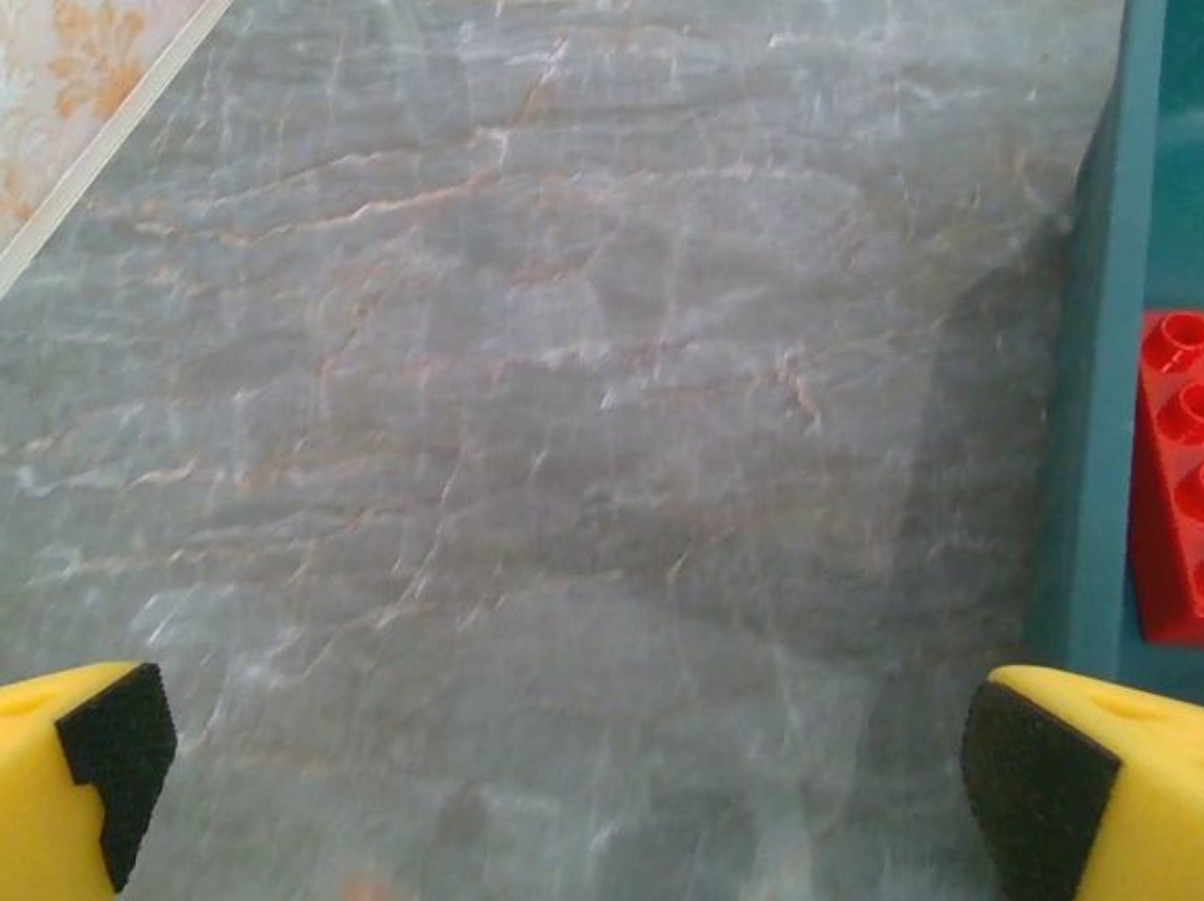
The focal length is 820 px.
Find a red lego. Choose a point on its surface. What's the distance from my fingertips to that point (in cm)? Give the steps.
Where the fingertips would meet: at (567, 706), depth ≈ 9.4 cm
Red lego: at (1182, 505), depth ≈ 14.8 cm
Ahead = object depth - fingertip depth = 14.8 - 9.4 = 5.4 cm
Right of the fingertips ≈ 11.3 cm
Down from the fingertips ≈ -1.6 cm
Distance = sqrt(ahead^2 + right^2 + down^2) = sqrt(5.4^2 + 11.3^2 + (-1.6)^2) = 12.6 cm
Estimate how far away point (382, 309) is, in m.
0.218
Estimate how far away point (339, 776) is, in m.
0.163
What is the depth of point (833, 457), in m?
0.182
